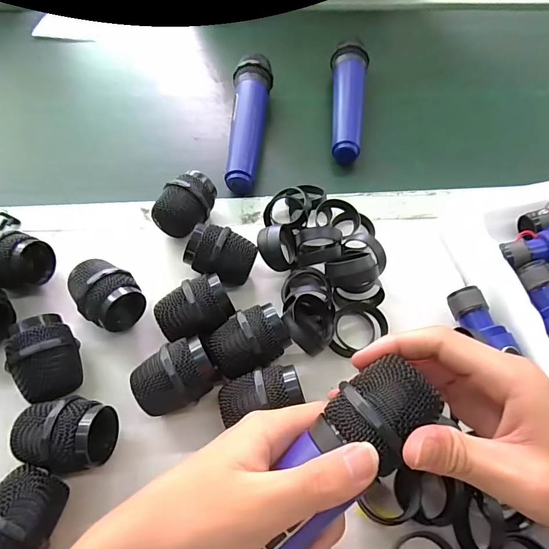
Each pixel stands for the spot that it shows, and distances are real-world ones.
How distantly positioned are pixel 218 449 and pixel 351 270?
0.191 m

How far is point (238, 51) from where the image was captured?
0.589 meters

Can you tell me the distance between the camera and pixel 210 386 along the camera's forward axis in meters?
0.298

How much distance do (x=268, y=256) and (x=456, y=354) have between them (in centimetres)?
18.7

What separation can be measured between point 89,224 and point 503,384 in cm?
37.4

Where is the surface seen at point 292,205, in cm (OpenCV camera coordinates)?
(1.8, -7.0, 40.7)

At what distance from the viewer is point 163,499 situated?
0.183 meters

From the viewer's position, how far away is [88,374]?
0.320 metres

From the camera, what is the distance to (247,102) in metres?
0.466

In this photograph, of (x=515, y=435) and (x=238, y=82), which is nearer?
(x=515, y=435)

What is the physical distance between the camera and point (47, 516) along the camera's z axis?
25.1 centimetres

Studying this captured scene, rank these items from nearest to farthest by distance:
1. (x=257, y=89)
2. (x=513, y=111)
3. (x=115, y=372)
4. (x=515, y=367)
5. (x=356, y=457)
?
1. (x=356, y=457)
2. (x=515, y=367)
3. (x=115, y=372)
4. (x=257, y=89)
5. (x=513, y=111)

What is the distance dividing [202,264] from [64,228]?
0.518ft

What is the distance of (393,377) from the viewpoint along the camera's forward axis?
19.9 cm

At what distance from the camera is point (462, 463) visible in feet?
0.599

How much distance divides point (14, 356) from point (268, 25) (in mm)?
602

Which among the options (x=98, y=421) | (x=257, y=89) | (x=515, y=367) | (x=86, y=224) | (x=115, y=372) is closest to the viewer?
(x=515, y=367)

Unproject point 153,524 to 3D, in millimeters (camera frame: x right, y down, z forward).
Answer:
(-53, 110, 176)

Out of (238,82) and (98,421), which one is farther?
(238,82)

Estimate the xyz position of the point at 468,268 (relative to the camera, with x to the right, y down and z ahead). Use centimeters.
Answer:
(17.8, -0.6, 36.6)

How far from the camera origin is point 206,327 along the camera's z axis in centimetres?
30.7

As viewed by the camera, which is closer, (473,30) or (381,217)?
(381,217)

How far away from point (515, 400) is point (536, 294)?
0.179 metres
